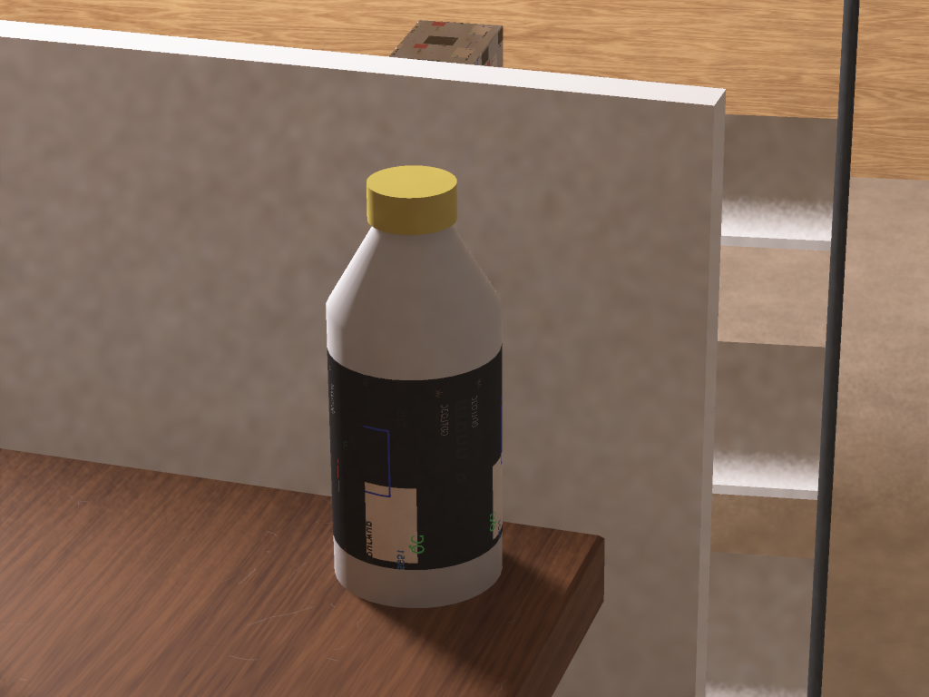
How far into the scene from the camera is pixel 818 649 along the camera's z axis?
1.926 metres

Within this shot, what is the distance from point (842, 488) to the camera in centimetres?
271.4

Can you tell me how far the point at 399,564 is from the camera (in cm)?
90.6

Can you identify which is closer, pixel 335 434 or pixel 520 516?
pixel 335 434

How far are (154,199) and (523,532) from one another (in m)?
0.238

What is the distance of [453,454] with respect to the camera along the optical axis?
2.925 ft

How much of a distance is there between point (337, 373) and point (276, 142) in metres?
0.202

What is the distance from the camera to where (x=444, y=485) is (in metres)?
0.895

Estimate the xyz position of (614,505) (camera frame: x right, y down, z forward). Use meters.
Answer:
(0.061, 0.064, 1.088)

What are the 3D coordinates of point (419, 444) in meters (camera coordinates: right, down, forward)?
(-0.015, 0.032, 0.887)

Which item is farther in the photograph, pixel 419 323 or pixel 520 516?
pixel 520 516

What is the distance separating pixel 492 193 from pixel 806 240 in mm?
785

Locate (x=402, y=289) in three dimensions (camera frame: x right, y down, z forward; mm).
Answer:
(-20, -19, 873)

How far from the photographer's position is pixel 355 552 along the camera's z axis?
91.4 cm

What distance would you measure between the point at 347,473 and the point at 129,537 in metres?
0.102

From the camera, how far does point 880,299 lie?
124.11 inches

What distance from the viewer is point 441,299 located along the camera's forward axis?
2.868 feet

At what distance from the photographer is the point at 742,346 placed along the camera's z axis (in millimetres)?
2102

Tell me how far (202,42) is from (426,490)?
27.0cm

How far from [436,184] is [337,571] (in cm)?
14.7
